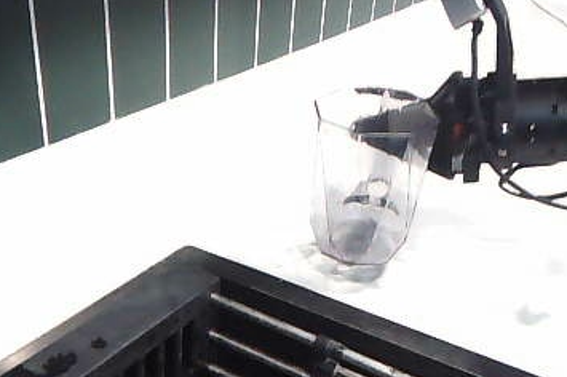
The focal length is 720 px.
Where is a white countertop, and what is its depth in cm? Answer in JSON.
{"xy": [213, 149], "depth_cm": 74.5}
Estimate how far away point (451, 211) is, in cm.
64.8
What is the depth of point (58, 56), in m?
0.549
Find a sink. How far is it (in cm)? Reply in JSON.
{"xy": [53, 374], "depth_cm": 41.4}
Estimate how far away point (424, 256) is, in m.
0.575
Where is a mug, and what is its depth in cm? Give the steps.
Pixel: (369, 178)
Edges: (370, 267), (376, 88)
Span in the image = sqrt((376 - 370)**2 + (267 - 88)**2) = 179 px
Physical span ~ 12.2 cm
Depth = focal length * physical span / span in the image = 720 * 12.2 / 179 = 49.1 cm
